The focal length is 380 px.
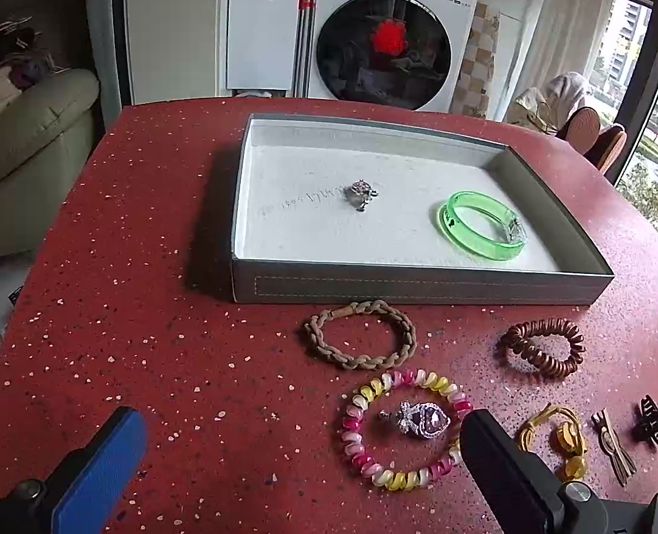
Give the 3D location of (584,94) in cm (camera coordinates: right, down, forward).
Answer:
(80.3, -55.8, 88.5)

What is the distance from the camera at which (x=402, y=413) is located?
6.51 inches

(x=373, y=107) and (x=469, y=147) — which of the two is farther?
(x=373, y=107)

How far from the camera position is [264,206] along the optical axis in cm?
28.3

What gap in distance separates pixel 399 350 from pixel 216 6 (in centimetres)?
99.1

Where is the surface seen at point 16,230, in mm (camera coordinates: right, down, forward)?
(-810, -120, 728)

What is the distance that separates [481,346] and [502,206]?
0.15 m

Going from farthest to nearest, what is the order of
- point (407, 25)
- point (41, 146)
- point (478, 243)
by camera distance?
point (407, 25)
point (41, 146)
point (478, 243)

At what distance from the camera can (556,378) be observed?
20.7 centimetres

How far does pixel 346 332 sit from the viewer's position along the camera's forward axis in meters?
0.21

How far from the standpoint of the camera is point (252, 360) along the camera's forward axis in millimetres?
190

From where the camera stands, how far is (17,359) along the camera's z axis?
162 millimetres

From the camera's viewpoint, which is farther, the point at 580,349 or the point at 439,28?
the point at 439,28

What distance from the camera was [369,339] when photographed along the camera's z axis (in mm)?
210

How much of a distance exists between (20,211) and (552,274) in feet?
3.44

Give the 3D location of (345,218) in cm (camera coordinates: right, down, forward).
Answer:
(1.3, -3.7, 28.3)

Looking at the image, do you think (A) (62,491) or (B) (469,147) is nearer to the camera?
(A) (62,491)

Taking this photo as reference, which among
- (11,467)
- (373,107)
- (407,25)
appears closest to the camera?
(11,467)

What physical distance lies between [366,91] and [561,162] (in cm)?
94.4

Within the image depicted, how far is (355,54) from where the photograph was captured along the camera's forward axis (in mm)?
1178

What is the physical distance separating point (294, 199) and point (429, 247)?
0.11 m

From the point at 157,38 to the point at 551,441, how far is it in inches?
44.61

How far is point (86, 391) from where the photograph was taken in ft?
0.53
